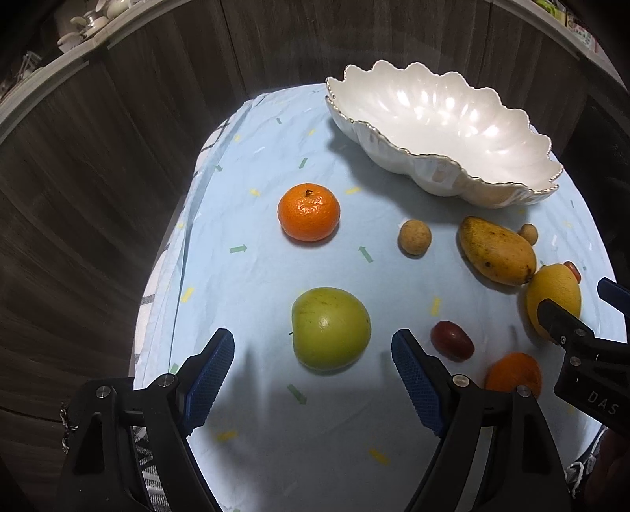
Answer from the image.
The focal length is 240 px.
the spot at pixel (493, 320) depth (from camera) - 5.7 inches
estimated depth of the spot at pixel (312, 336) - 4.6 inches
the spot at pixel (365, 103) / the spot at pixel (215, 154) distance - 7.8 inches
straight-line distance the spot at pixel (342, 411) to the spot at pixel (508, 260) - 6.2 inches
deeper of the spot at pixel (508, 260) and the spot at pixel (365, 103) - the spot at pixel (365, 103)
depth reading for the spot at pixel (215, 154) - 9.7 inches
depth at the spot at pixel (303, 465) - 4.5 inches
